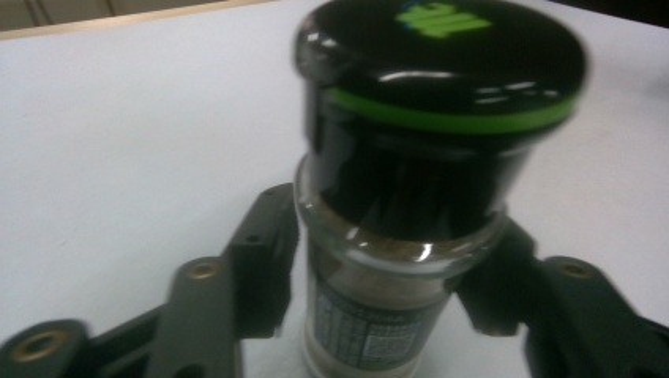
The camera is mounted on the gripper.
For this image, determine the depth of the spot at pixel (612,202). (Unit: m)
0.192 meters

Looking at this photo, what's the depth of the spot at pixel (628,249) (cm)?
16.7 centimeters

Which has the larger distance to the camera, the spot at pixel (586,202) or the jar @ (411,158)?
the spot at pixel (586,202)

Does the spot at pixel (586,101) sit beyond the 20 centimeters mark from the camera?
yep

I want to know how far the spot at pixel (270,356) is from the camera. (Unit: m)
0.120 meters

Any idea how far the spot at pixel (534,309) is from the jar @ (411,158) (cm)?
3.8 centimeters

